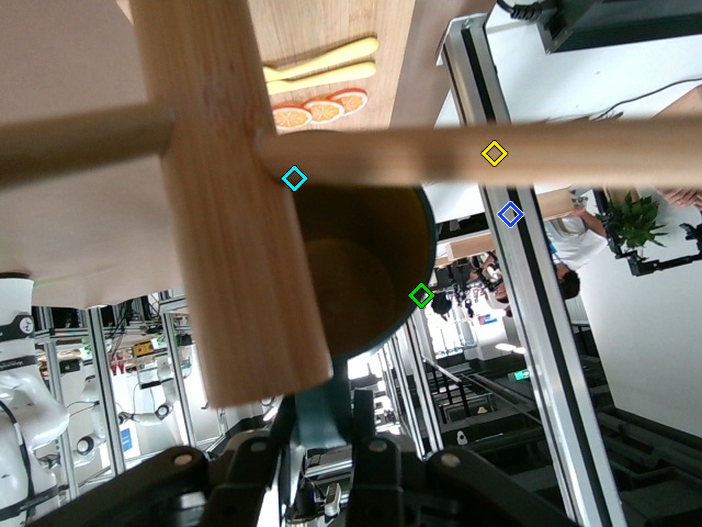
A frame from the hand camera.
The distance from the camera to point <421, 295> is 0.139 meters.
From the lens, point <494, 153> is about 0.067 meters away.
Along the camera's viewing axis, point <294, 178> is 0.078 meters out.
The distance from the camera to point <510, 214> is 0.434 meters.
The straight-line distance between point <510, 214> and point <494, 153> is 0.394 meters.
